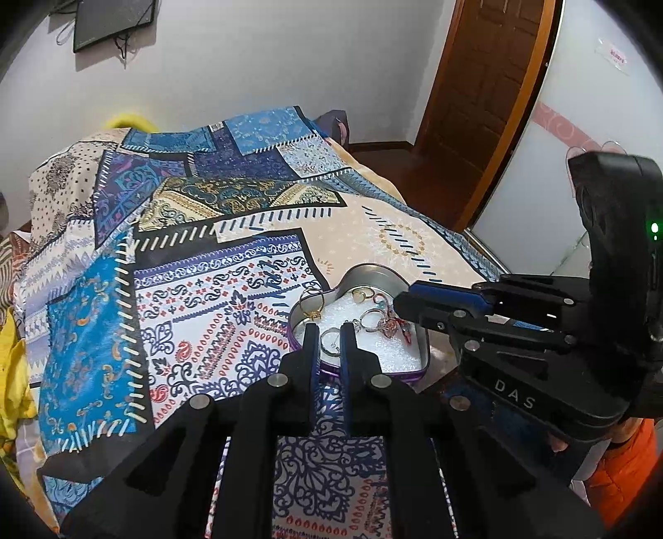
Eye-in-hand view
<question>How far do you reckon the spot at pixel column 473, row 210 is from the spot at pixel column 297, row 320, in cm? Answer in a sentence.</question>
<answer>The straight-line distance between the spot at pixel column 473, row 210 and the spot at pixel column 297, row 320 is 118.8cm.</answer>
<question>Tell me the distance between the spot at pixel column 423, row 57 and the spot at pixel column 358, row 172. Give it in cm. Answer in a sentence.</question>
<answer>The Euclidean distance from the spot at pixel column 423, row 57 to the spot at pixel column 358, row 172 measures 170.9cm.</answer>
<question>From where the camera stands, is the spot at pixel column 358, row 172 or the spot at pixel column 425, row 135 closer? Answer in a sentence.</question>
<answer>In the comparison between the spot at pixel column 358, row 172 and the spot at pixel column 425, row 135, the closer to the camera is the spot at pixel column 358, row 172.</answer>
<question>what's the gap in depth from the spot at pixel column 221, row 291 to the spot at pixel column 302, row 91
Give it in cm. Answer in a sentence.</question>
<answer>Taking the spot at pixel column 221, row 291 as the reference, the spot at pixel column 302, row 91 is farther away by 100.2cm.</answer>
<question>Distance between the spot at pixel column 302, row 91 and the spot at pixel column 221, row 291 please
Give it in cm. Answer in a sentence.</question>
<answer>A straight line from the spot at pixel column 302, row 91 to the spot at pixel column 221, row 291 would be 143.7cm long.</answer>
